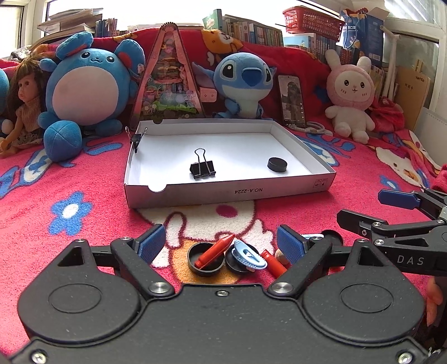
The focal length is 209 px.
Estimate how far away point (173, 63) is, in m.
0.397
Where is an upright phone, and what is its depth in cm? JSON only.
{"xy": [292, 100], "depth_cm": 55.9}
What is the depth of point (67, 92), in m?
0.299
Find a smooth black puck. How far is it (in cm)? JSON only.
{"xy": [277, 165], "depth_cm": 33.3}
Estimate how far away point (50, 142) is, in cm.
26.1
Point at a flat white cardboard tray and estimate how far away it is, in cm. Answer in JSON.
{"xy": [229, 191], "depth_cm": 25.0}
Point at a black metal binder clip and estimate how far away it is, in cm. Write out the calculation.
Location: (203, 168)
Opposite edges: (189, 167), (210, 160)
Span in the image = √((210 − 189)² + (167 − 160)²) = 22 px
Real span ≈ 3.1 cm
Depth = focal length × real span ÷ span in the image = 209 × 3.1 ÷ 22 = 29.4 cm
